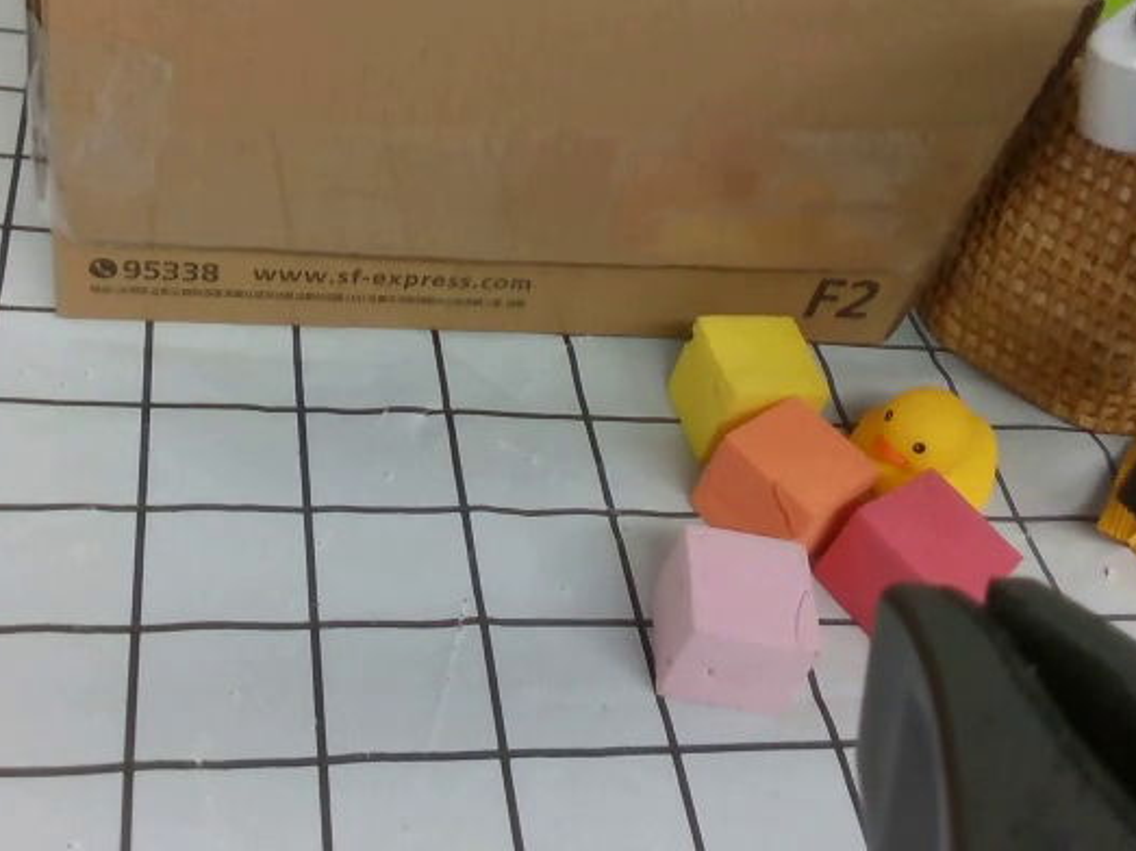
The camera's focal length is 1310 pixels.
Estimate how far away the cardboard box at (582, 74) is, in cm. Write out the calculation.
Actual size ≈ 30.4 cm
Opposite edges: (35, 74), (1048, 74)
Size in the image = 1048 - 35 = 1013 px
Distance = focal length × actual size / size in the image = 1310 × 30.4 / 1013 = 39.3 cm
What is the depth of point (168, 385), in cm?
43.5
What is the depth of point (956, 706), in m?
0.089
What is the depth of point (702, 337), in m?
0.453
